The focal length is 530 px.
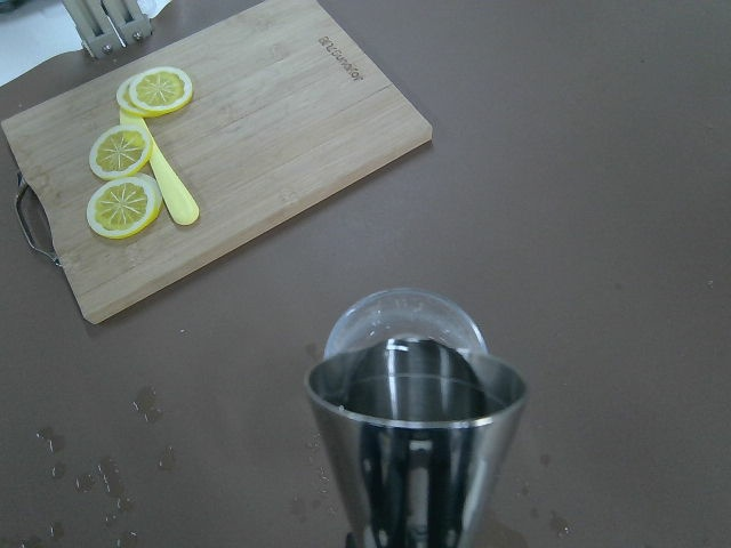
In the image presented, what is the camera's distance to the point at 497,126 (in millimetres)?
491

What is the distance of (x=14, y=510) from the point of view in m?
0.365

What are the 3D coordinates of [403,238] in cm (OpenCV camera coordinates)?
(3.1, -3.3, 44.4)

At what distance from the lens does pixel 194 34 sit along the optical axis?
21.20 inches

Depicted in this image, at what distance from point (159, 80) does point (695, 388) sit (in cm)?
52.0

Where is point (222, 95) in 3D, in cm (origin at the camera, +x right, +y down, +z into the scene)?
(-13.5, -17.1, 49.9)

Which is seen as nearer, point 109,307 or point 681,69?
point 109,307

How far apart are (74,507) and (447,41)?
0.520 metres

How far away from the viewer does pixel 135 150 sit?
0.462 meters

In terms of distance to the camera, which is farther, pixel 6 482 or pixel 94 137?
pixel 94 137

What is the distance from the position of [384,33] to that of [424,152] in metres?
0.158

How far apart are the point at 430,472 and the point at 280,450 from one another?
201 mm

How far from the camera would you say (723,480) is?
0.353 meters

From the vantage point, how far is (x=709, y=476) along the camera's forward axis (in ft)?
1.164

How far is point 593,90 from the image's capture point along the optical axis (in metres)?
0.504

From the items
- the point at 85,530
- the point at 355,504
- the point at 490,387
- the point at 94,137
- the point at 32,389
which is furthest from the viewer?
the point at 94,137

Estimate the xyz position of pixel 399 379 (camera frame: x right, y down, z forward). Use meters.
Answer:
(0.015, 0.047, 0.243)

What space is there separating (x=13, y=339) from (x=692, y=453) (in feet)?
1.679

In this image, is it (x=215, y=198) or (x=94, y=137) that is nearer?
(x=215, y=198)

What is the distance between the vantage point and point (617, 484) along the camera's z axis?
356mm

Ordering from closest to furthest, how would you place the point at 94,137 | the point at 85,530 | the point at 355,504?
1. the point at 355,504
2. the point at 85,530
3. the point at 94,137

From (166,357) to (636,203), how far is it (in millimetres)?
404

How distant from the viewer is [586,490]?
35.5cm
